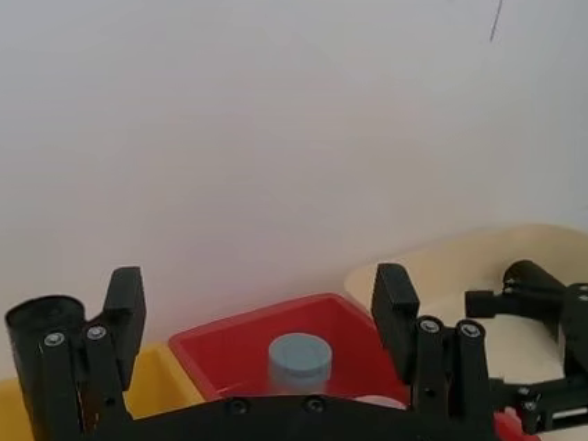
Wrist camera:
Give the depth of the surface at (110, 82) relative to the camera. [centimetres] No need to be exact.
42
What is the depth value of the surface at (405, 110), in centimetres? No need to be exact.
59
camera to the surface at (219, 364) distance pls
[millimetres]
521
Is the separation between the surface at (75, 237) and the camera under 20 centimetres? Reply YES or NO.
NO
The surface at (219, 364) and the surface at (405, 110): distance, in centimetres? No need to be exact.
33
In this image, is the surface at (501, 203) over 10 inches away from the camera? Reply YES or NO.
YES
